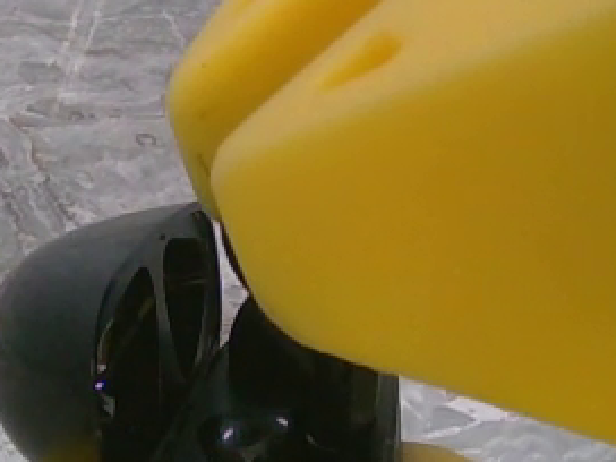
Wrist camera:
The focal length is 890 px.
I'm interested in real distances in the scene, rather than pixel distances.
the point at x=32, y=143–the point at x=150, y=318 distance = 41.6cm
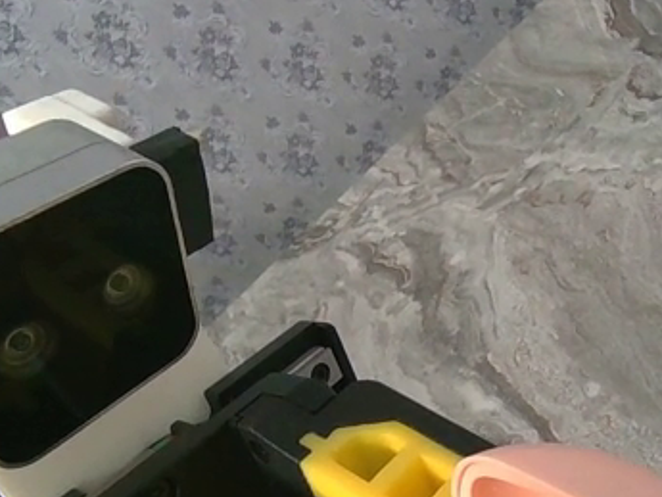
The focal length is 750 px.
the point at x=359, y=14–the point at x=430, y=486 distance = 65.4cm
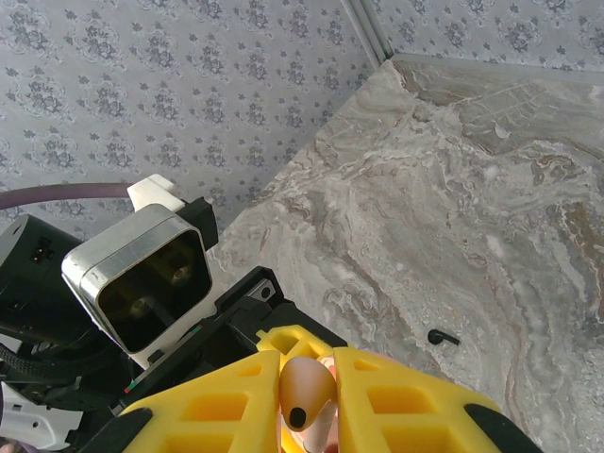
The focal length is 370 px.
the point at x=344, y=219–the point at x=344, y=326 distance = 17.1cm
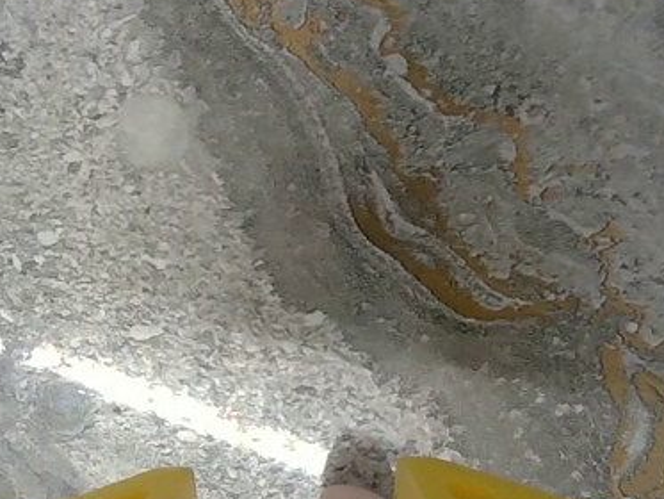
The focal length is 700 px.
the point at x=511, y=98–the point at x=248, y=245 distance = 4.5cm
